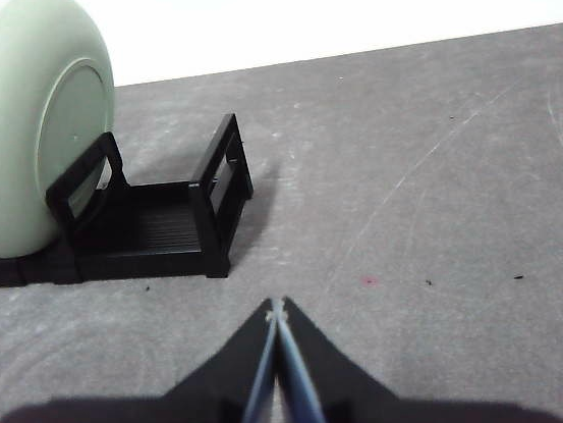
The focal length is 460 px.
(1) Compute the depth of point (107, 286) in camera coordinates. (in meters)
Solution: 0.345 m
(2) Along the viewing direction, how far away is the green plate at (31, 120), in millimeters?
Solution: 281 mm
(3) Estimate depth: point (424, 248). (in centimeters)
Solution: 32.0 cm
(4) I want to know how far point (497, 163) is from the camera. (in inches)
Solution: 15.5 in
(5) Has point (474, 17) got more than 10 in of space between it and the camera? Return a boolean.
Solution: True
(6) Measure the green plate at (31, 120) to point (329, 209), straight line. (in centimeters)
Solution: 22.3 cm
